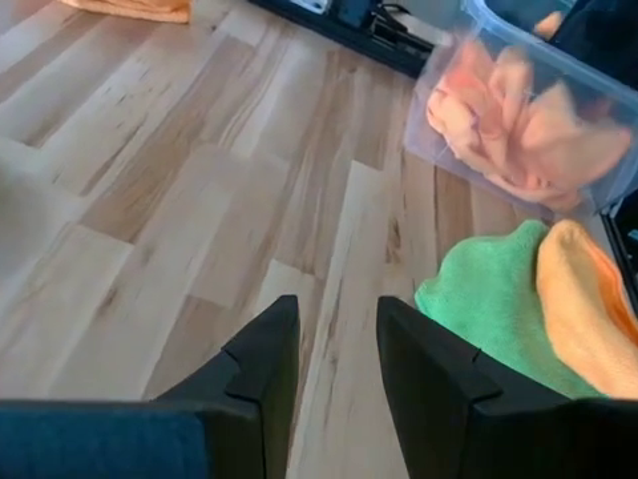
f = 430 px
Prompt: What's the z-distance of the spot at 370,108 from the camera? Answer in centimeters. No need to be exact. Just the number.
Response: 48

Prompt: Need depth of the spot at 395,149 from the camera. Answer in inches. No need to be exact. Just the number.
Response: 18

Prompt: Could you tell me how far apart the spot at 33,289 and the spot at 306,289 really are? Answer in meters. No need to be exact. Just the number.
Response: 0.17

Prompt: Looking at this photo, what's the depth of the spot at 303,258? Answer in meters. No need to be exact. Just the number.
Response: 0.32

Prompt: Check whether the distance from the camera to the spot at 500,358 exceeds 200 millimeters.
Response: Yes.

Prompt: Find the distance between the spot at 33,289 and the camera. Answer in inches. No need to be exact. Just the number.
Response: 9

